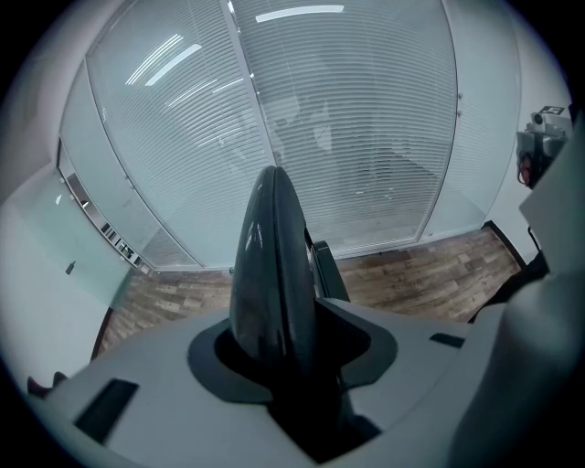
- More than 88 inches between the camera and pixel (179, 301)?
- No
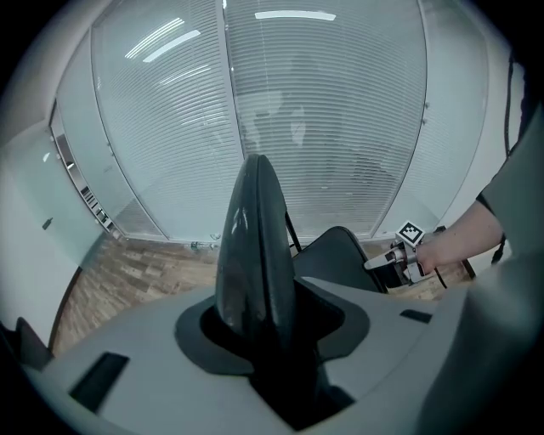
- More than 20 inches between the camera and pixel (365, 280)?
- No
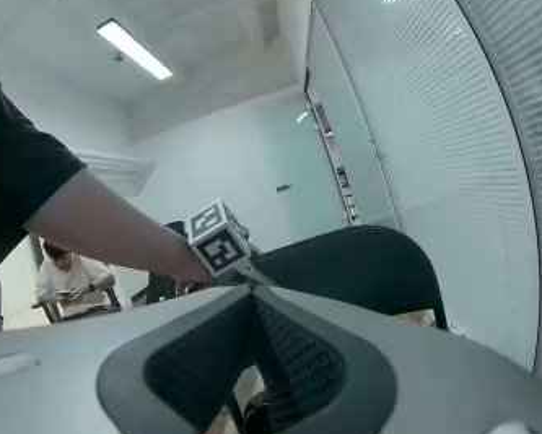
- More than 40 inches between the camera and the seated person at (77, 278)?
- Yes
